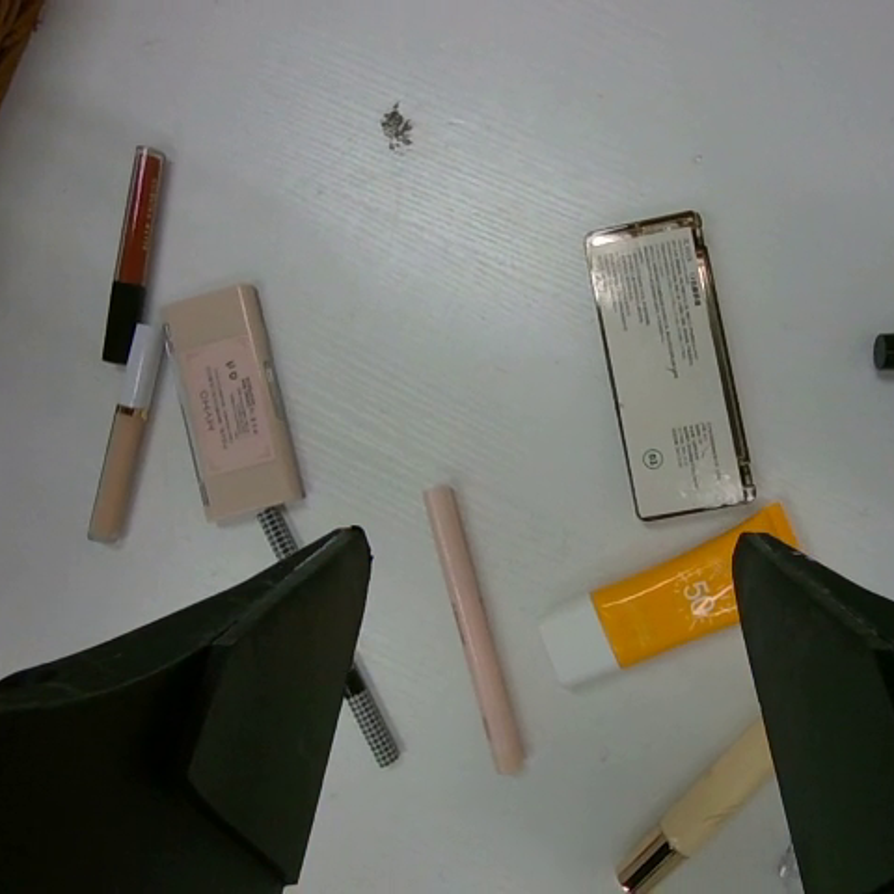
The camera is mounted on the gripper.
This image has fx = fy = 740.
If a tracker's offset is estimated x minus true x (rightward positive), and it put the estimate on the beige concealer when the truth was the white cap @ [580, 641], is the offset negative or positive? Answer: negative
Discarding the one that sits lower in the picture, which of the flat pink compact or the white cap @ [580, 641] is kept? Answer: the flat pink compact
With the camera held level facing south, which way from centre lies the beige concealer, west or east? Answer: east
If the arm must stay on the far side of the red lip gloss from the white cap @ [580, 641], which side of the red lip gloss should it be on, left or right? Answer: left
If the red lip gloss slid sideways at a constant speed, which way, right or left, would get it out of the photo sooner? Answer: left
